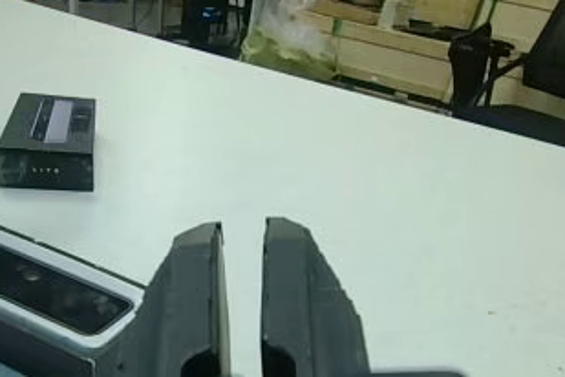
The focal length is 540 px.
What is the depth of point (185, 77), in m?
0.606
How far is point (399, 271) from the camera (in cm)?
30.6
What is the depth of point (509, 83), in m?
2.303
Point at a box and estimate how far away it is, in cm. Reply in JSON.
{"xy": [48, 140], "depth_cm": 33.0}
